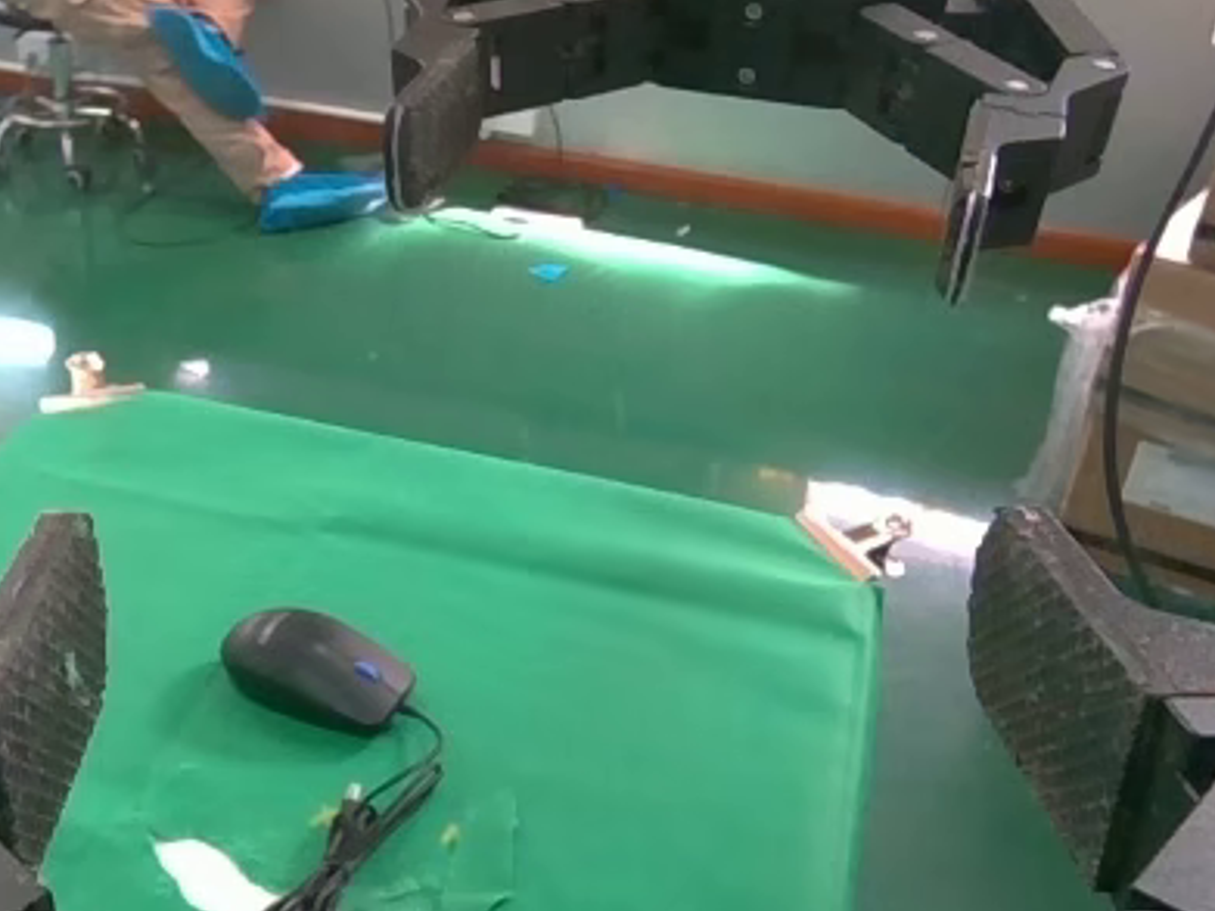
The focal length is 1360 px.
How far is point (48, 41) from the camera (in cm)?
374.9
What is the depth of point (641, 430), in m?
2.574
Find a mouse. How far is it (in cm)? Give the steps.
Position in the image: (318, 666)
Edge pixels: (228, 634), (408, 702)
Apparent size = sqrt((408 - 228)**2 + (702 - 634)**2) = 192 px
Physical size ~ 10.4 cm
Depth = focal length * physical size / apparent size = 1360 * 10.4 / 192 = 73.7 cm
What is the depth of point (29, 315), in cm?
297.7
